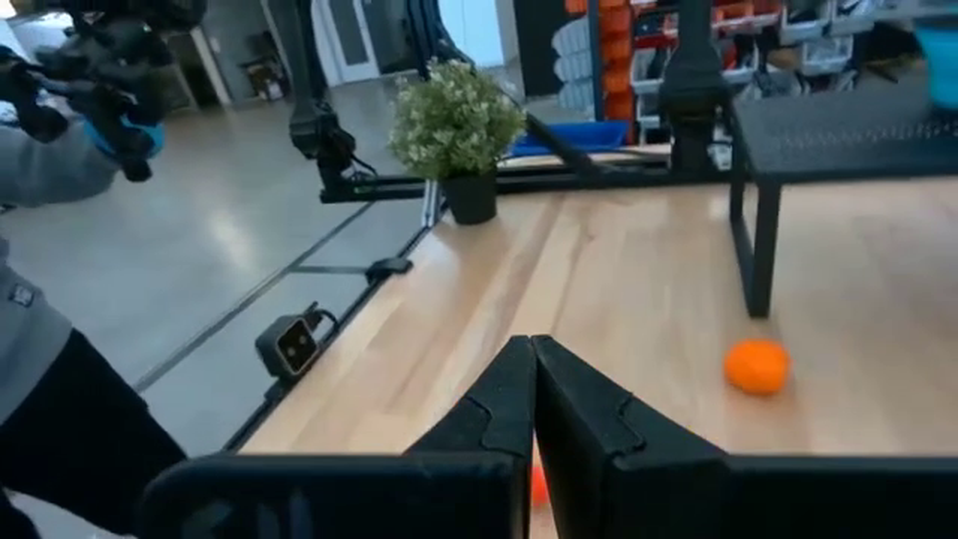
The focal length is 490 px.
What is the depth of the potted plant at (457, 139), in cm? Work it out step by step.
Real size ≈ 14.7 cm
Opposite edges: (419, 175), (504, 96)
Size in the image = √((504 − 419)² + (175 − 96)²) = 116 px
Depth = focal length × real size / size in the image = 490 × 14.7 / 116 = 62.1 cm
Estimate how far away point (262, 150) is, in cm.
510.7
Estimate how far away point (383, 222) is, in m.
3.079
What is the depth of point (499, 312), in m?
0.501
